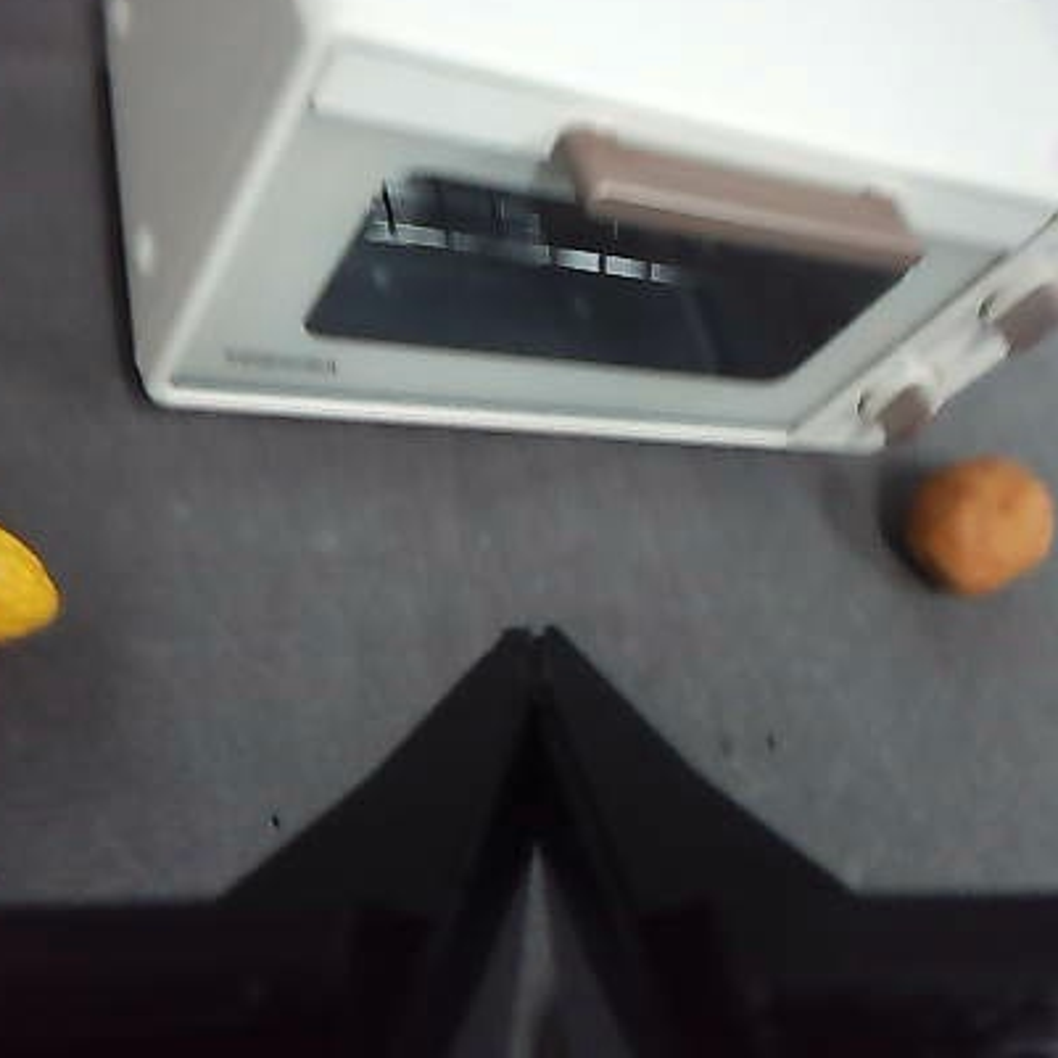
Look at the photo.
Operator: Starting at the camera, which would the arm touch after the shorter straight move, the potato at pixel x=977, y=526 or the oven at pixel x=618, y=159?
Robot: The oven
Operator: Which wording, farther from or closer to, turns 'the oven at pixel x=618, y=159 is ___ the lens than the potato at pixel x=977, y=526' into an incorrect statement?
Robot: Farther from
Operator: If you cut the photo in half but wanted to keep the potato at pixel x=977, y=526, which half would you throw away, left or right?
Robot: Left
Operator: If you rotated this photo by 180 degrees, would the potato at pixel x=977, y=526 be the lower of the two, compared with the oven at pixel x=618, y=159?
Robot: No
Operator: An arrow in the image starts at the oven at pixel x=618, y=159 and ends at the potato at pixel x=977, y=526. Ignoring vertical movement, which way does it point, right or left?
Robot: Right
